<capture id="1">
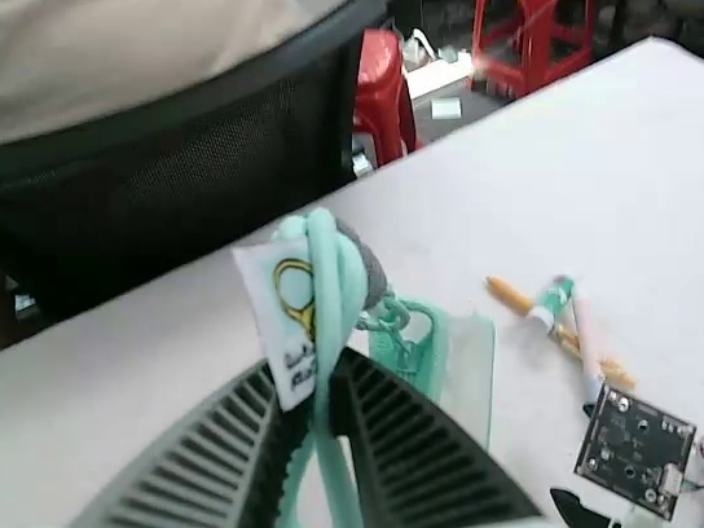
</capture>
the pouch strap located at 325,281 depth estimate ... 12.4 cm
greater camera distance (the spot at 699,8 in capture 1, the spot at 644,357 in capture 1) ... the spot at 699,8 in capture 1
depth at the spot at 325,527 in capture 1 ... 40.1 cm
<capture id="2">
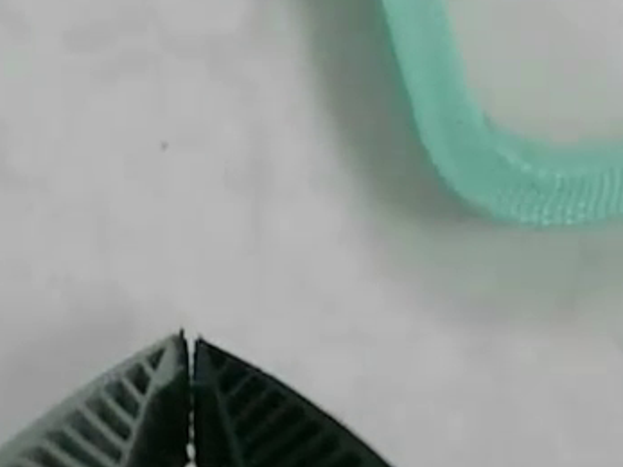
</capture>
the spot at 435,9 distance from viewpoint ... 16.3 cm
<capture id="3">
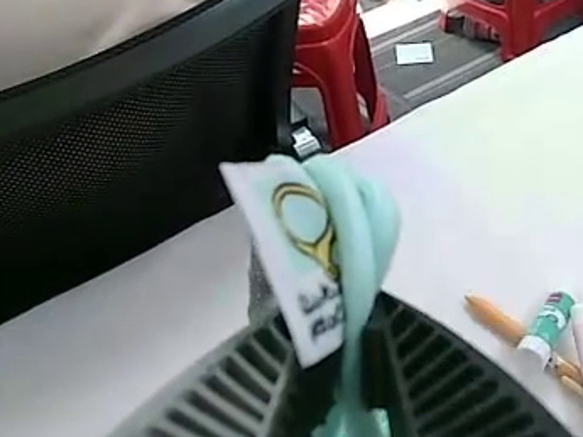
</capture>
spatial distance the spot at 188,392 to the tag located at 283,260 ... 2.3 cm
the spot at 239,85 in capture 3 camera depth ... 66.6 cm
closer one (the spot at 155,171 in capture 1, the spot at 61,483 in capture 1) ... the spot at 61,483 in capture 1
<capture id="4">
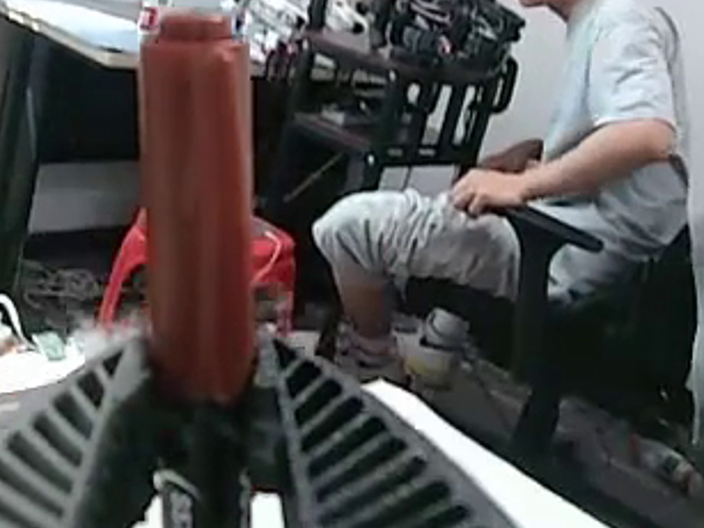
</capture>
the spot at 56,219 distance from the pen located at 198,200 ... 277.2 cm
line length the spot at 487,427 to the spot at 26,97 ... 134.5 cm
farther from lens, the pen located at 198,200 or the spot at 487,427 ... the spot at 487,427
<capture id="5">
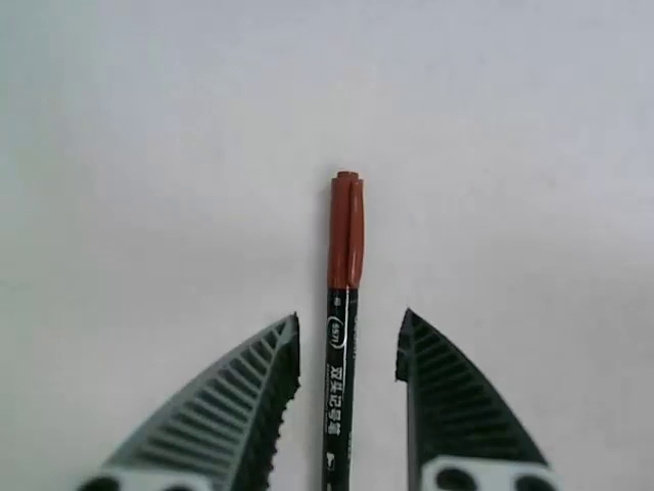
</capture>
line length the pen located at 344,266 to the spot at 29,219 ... 14.0 cm
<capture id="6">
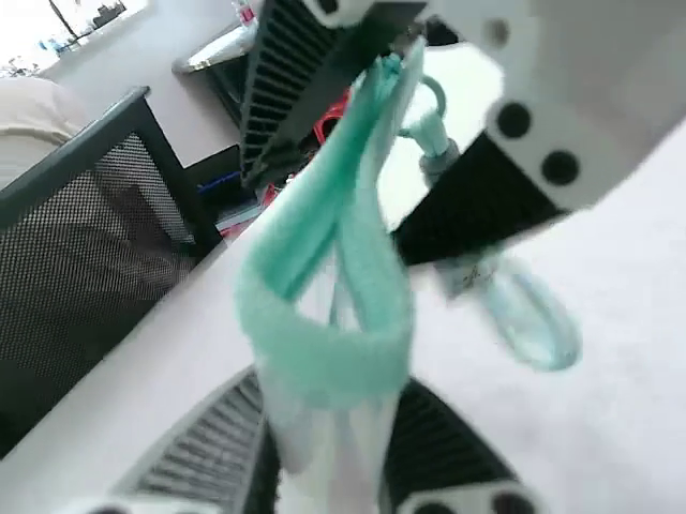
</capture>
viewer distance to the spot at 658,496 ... 19.6 cm
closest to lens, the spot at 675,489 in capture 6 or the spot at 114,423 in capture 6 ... the spot at 675,489 in capture 6
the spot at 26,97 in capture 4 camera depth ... 248.6 cm
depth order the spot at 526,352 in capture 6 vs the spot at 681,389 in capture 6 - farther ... the spot at 526,352 in capture 6
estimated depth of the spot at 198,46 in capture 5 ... 19.5 cm
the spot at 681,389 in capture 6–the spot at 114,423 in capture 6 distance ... 40.9 cm
